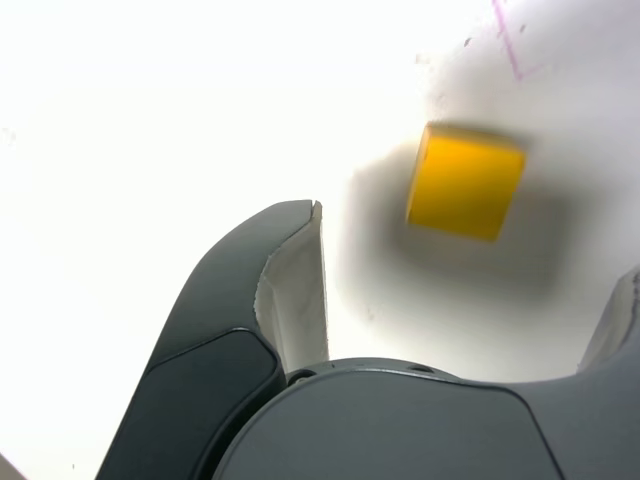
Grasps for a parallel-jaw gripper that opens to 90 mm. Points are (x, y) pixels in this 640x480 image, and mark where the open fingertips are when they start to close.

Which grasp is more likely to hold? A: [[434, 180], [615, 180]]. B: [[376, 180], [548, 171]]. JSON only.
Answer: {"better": "B", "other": "finger_hits_object"}

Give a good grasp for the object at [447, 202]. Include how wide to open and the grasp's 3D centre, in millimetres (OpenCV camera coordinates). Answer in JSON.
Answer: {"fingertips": [[393, 166], [525, 191]], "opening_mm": 65, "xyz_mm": [70, -31, 194]}

